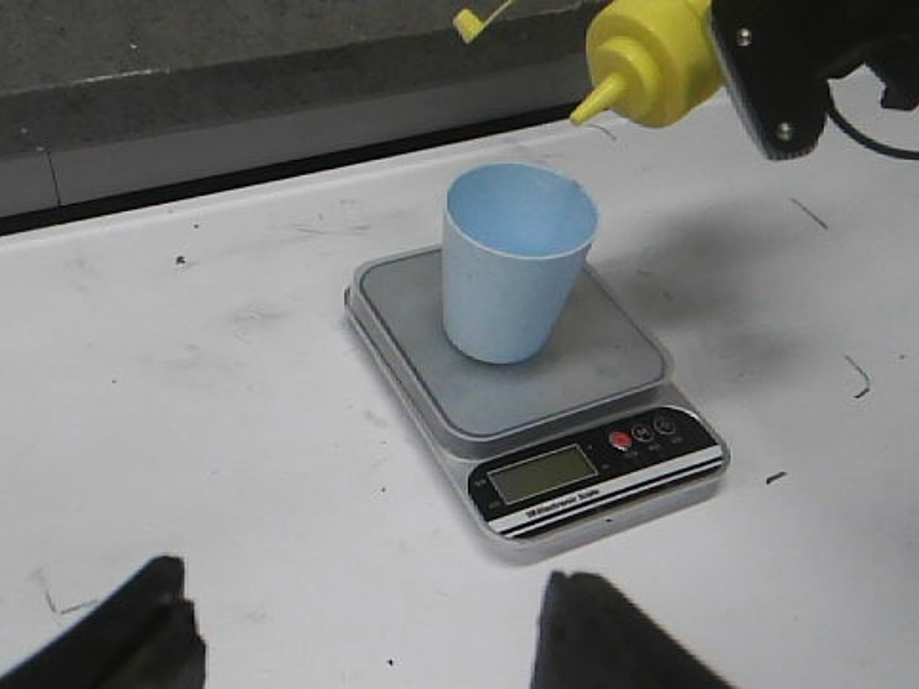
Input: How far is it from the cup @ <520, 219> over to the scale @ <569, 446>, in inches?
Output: 4.7 inches
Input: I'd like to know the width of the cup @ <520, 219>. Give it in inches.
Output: 2.6 inches
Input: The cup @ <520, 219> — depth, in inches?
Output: 19.0 inches
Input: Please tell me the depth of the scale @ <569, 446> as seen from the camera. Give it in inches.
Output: 19.0 inches
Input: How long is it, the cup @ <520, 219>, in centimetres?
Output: 10.0 centimetres
